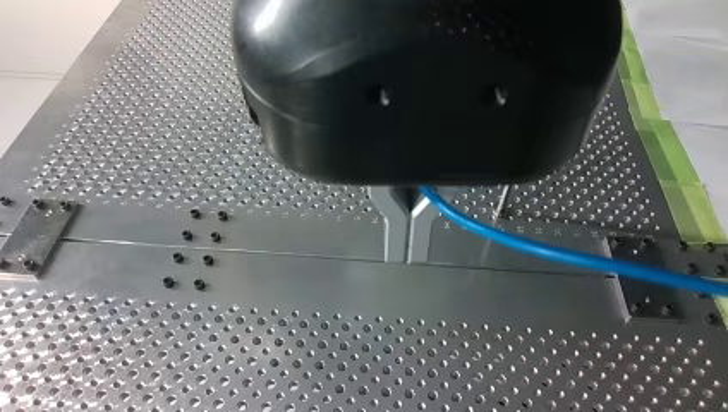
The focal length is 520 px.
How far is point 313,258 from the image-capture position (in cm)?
54.0

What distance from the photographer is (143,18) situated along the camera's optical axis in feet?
2.752

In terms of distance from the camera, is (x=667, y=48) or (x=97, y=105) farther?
(x=667, y=48)

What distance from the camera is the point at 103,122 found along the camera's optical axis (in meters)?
0.671

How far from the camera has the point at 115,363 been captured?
46.0cm

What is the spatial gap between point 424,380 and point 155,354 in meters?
0.240

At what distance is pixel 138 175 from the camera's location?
24.09 inches

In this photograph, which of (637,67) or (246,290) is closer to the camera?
(246,290)

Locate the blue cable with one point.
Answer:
(548, 251)

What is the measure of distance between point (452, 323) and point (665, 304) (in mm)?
209

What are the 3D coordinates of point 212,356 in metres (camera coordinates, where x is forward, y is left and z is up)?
(0.467, 0.141, -0.120)

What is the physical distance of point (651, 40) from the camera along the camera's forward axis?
2.756ft

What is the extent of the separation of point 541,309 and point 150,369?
0.364 m

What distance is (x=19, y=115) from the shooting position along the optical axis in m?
1.727

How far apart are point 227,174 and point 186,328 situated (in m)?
0.204

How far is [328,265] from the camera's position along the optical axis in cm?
53.5

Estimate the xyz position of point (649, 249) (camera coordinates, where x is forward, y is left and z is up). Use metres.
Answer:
(0.554, -0.296, -0.029)

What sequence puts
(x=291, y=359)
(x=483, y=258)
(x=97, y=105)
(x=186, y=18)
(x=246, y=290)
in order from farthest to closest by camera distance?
(x=186, y=18) > (x=97, y=105) > (x=483, y=258) > (x=246, y=290) > (x=291, y=359)
